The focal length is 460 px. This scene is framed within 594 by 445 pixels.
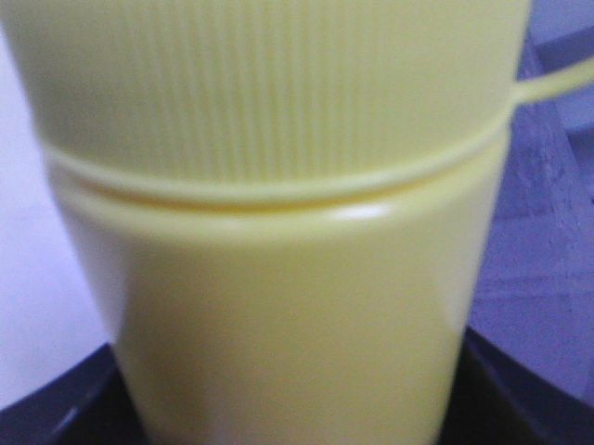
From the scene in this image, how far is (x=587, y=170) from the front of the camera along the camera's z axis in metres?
0.80

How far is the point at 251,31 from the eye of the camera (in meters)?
0.04

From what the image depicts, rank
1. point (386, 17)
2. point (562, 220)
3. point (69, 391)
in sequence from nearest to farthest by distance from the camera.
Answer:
point (386, 17)
point (69, 391)
point (562, 220)

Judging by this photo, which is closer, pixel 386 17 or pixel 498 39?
pixel 386 17

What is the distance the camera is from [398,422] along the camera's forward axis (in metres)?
0.07

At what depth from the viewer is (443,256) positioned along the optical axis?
0.07 metres

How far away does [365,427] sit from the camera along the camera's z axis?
6.6 centimetres

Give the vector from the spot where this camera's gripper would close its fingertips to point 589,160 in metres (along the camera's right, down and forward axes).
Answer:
(0.500, -0.119, 0.668)

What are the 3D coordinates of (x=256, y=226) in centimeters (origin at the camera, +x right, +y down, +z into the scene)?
(-0.4, 0.2, 5.0)

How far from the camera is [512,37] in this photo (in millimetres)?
75

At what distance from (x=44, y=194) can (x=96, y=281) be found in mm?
136

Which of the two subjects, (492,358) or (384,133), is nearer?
(384,133)

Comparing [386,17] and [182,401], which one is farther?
[182,401]

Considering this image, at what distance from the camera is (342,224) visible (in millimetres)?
51

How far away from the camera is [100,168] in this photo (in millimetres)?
53

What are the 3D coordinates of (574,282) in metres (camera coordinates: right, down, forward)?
(0.399, 0.100, 0.655)

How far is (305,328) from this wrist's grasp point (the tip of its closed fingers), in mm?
64

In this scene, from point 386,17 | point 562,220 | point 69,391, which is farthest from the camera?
point 562,220

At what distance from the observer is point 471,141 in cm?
6.4

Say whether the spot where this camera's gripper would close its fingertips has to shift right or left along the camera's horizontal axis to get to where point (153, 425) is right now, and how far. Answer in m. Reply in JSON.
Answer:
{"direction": "left", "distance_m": 0.023}

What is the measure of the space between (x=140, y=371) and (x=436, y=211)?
0.04 m

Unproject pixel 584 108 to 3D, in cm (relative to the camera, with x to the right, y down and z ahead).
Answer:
(47.3, -16.9, 75.1)

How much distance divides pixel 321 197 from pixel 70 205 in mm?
32

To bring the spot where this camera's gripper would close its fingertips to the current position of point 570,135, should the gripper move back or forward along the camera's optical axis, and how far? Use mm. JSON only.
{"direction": "forward", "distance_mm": 662}

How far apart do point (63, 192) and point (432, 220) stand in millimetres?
47

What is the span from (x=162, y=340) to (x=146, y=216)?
0.02m
